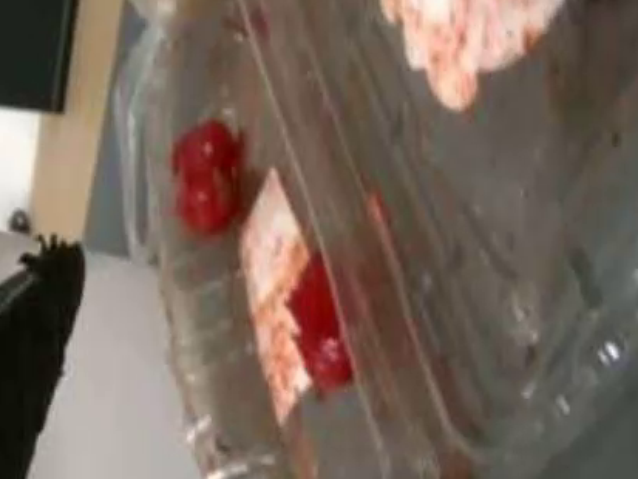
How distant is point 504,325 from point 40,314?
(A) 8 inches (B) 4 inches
(B)
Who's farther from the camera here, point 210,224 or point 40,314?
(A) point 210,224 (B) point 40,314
(A)
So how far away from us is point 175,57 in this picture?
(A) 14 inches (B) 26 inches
(A)
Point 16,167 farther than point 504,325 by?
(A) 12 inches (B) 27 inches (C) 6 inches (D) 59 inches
(B)
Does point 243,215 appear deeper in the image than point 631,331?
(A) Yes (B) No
(A)
